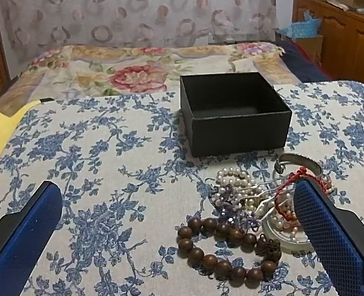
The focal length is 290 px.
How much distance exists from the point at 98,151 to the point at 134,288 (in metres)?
0.202

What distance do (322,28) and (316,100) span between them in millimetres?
1720

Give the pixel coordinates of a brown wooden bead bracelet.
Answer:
(226, 246)

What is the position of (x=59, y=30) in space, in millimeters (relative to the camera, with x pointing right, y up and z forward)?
(-953, 877, 1947)

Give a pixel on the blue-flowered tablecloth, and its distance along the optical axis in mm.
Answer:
[109,204], 303 mm

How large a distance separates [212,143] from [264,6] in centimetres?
213.5

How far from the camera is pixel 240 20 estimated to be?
6.945 feet

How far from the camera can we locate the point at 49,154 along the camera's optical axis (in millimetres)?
366

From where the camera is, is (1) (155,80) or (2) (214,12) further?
(2) (214,12)

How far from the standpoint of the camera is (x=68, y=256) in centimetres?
24.6

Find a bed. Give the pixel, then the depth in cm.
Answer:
(151, 68), 130.6 cm

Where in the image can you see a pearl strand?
(233, 178)

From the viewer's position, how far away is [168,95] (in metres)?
0.497

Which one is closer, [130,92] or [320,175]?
[320,175]

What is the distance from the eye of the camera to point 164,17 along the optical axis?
6.706 ft

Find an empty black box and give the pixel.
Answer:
[233,112]

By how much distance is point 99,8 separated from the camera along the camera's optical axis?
191.3 cm

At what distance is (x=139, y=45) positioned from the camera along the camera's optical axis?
84.27 inches

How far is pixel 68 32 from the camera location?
1.974m

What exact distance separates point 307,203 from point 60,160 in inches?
12.95

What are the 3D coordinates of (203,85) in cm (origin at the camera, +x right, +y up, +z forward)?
(3.3, 9.5, 43.7)

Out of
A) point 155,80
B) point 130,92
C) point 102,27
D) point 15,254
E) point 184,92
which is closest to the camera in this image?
point 15,254
